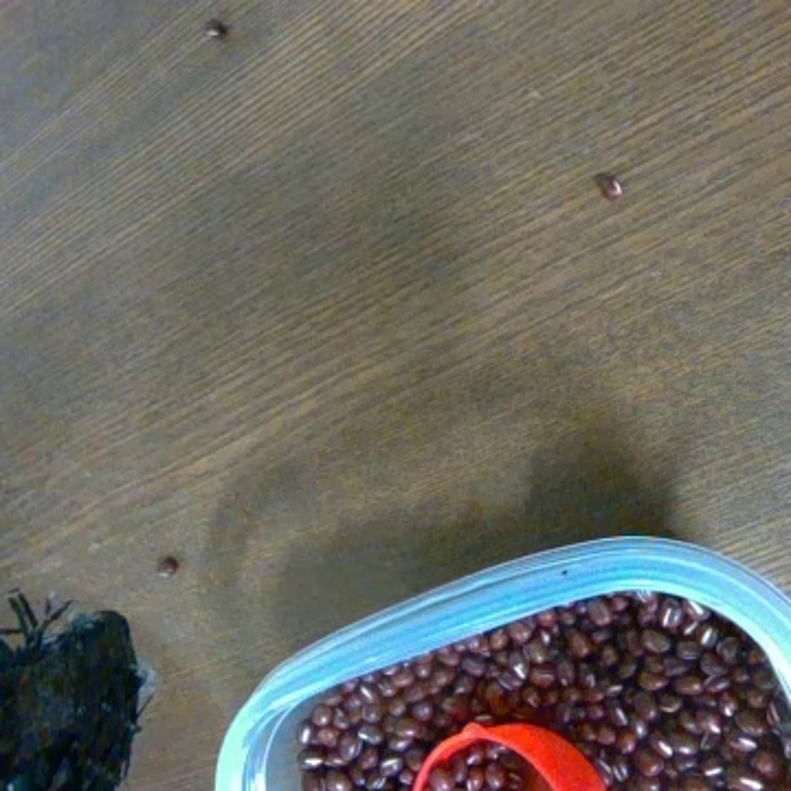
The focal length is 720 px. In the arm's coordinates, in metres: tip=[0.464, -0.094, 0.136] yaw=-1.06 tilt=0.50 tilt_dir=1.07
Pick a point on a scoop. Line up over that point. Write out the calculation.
Scoop: at (539, 748)
Where the gripper would land: (573, 542)
Offset right in the image ≈ -0.012 m
Offset up in the image ≈ -0.061 m
Image right, in the arm's axes = (cos(yaw), sin(yaw)) = (cos(-1.06), sin(-1.06)) = (0.489, -0.872)
Image up, in the arm's axes = (-sin(yaw), cos(yaw)) = (0.872, 0.489)
Move = offset right × image right + offset up × image up = -0.012 × (0.489, -0.872) + (-0.061) × (0.872, 0.489) = (-0.059, -0.019) m
New position = tip + move = (0.464, -0.094) + (-0.059, -0.019) = (0.405, -0.113) m
Distance to move = √((-0.059)² + (-0.019)²) = 0.062 m
Lined up before moving (within 0.02 m)? 0.062 ≥ 0.02, so no
